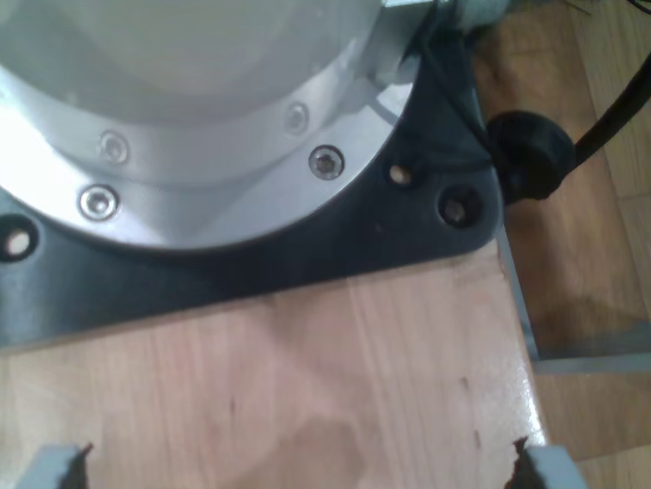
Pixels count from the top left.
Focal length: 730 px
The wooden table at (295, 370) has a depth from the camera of 18.0 centimeters.
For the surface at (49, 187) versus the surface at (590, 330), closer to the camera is the surface at (49, 187).
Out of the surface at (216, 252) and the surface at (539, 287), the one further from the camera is the surface at (539, 287).
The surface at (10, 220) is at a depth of 16.4 centimeters.
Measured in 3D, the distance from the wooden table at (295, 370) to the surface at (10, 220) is 7.5 centimeters.
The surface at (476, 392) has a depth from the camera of 18.4 centimeters.
